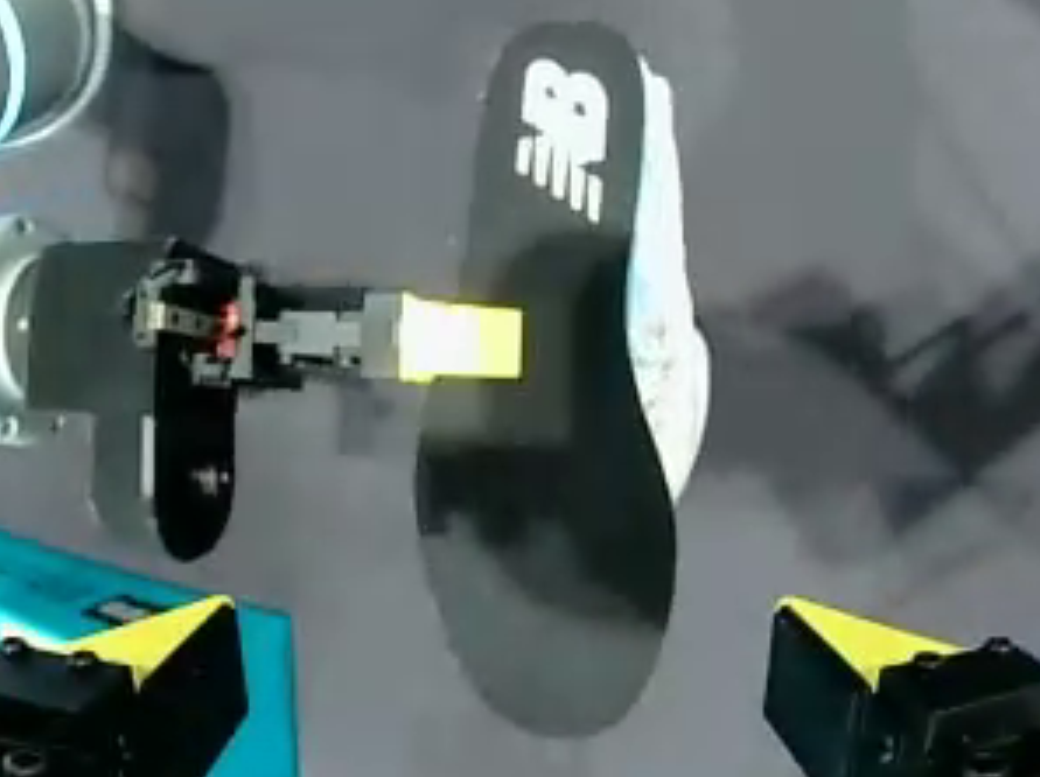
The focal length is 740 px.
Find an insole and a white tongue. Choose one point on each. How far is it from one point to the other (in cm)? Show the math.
Insole: at (541, 505), depth ≈ 24.2 cm
White tongue: at (660, 299), depth ≈ 36.0 cm
Difference across the image ≈ 9.8 cm
Depth difference = 36.0 - 24.2 = 11.8 cm
Distance = sqrt(difference across the image^2 + depth difference^2) = sqrt(9.8^2 + 11.8^2) = 15.3 cm
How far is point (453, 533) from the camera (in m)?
0.25
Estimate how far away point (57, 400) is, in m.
0.22
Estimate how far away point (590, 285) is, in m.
0.24
